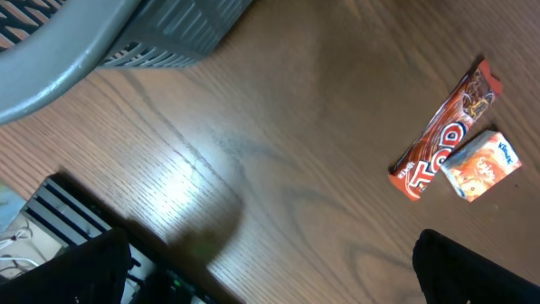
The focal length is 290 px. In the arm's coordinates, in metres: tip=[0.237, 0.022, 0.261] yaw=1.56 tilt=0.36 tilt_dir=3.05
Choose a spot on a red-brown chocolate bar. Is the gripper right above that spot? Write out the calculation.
Red-brown chocolate bar: pixel (477, 91)
Going straight down, the gripper lands at: (264, 147)
Gap right in the image ≈ 0.244 m
Gap up in the image ≈ 0.069 m
Image right, in the arm's axes = (cos(yaw), sin(yaw)) = (cos(1.56), sin(1.56)) = (0.011, 1.000)
Image up, in the arm's axes = (-sin(yaw), cos(yaw)) = (-1.000, 0.011)
Move = gap right × image right + gap up × image up = 0.244 × (0.011, 1.000) + 0.069 × (-1.000, 0.011) = (-0.066, 0.245) m
Target = tip + move = (0.237, 0.022) + (-0.066, 0.245) = (0.171, 0.267) m
Length of the move = √((-0.066)² + 0.245²) = 0.254 m
Lined up (within 0.02 m)? 0.254 ≥ 0.02, so no
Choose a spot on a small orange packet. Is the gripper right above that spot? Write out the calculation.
Small orange packet: pixel (482, 163)
Going straight down, the gripper lands at: (264, 147)
Gap right in the image ≈ 0.249 m
Gap up in the image ≈ -0.013 m
Image right, in the arm's axes = (cos(yaw), sin(yaw)) = (cos(1.56), sin(1.56)) = (0.011, 1.000)
Image up, in the arm's axes = (-sin(yaw), cos(yaw)) = (-1.000, 0.011)
Move = gap right × image right + gap up × image up = 0.249 × (0.011, 1.000) + (-0.013) × (-1.000, 0.011) = (0.016, 0.249) m
Target = tip + move = (0.237, 0.022) + (0.016, 0.249) = (0.253, 0.271) m
Length of the move = √(0.016² + 0.249²) = 0.250 m
Lined up (within 0.02 m)? 0.250 ≥ 0.02, so no
